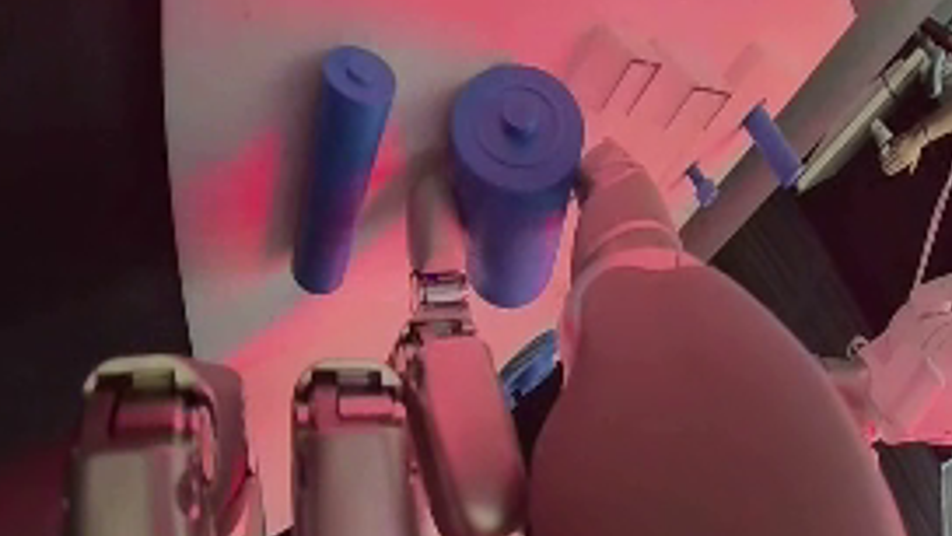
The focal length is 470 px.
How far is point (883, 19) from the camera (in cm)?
34.8
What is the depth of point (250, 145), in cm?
8.4
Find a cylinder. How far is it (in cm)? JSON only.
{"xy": [355, 85], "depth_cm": 7.8}
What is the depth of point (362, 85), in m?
0.079
